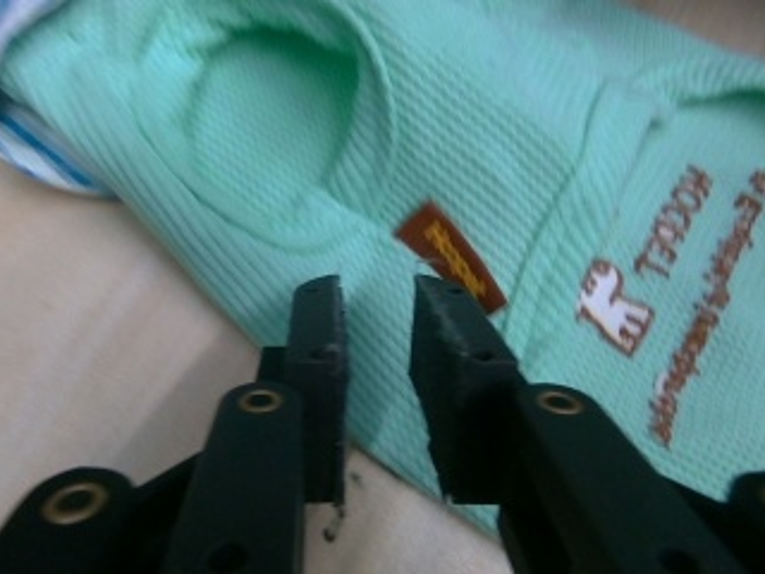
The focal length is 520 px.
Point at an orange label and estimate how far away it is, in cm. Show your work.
Location: (429, 233)
Edge pixels: (412, 216), (501, 306)
Apparent span = √((501 - 412)² + (306 - 216)²) = 127 px
Real span ≈ 2.7 cm
Depth = focal length · real span / apparent span = 520 · 2.7 / 127 = 11.1 cm
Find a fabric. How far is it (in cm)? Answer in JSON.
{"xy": [617, 151], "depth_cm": 13.4}
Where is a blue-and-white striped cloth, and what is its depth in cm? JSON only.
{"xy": [17, 135], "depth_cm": 12.8}
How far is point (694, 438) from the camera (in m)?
0.11
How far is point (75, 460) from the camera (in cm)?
10.9
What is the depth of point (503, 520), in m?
0.07
